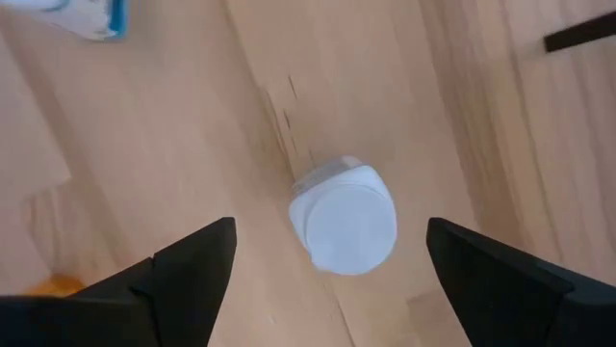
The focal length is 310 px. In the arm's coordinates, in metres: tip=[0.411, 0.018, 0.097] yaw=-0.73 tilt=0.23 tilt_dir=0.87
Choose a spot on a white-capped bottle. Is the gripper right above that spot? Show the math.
White-capped bottle: at (344, 217)
Going straight down, the gripper lands at: (331, 213)
Error right in the picture ≈ 0.005 m
Error up in the picture ≈ -0.001 m
Picture right, in the arm's axes = (cos(yaw), sin(yaw)) = (cos(-0.73), sin(-0.73)) = (0.745, -0.667)
Picture up, in the arm's axes = (-sin(yaw), cos(yaw)) = (0.667, 0.745)
Move = error right · picture right + error up · picture up = 0.005 · (0.745, -0.667) + (-0.001) · (0.667, 0.745) = (0.003, -0.004) m
New position = tip + move = (0.411, 0.018) + (0.003, -0.004) = (0.414, 0.014) m
Length of the move = √(0.003² + (-0.004)²) = 0.005 m
Lined up (within 0.02 m)? 0.005 < 0.02, so yes
